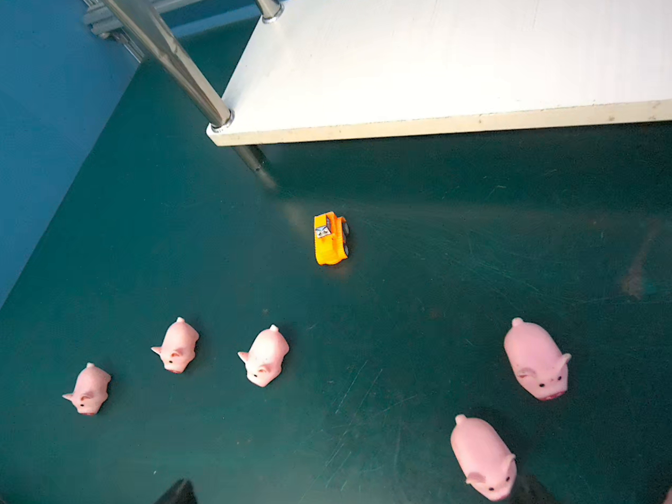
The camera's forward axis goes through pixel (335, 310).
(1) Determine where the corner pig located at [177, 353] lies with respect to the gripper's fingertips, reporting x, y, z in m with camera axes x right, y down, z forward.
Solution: [-0.161, 0.006, 0.261]
